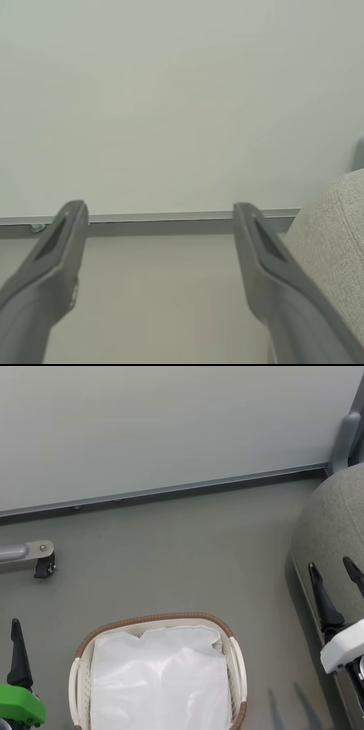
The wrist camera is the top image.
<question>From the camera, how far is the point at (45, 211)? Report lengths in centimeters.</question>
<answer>~72.7 centimeters</answer>
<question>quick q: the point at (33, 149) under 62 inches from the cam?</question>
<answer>Yep</answer>
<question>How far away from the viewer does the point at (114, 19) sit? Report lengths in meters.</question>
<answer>~0.521 meters</answer>
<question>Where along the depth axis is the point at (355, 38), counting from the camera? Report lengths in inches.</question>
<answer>~21.4 inches</answer>
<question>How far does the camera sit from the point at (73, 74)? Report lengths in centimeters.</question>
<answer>~56.6 centimeters</answer>
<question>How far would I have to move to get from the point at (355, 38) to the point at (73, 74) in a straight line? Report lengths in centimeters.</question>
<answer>~42.1 centimeters</answer>
